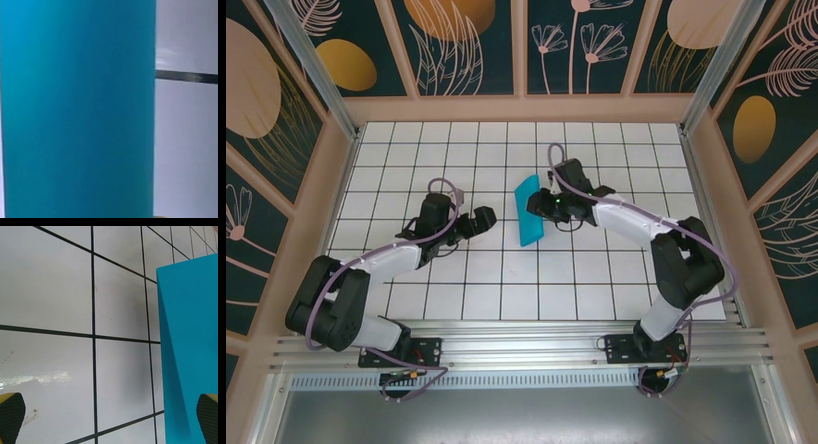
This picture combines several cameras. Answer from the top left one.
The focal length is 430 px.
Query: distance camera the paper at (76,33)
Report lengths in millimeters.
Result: 64mm
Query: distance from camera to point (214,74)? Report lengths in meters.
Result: 0.179m
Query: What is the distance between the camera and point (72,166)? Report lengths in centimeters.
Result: 6.8cm
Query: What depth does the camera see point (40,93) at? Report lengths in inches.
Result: 2.6in
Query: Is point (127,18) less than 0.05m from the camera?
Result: no
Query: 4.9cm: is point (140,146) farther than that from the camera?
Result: yes
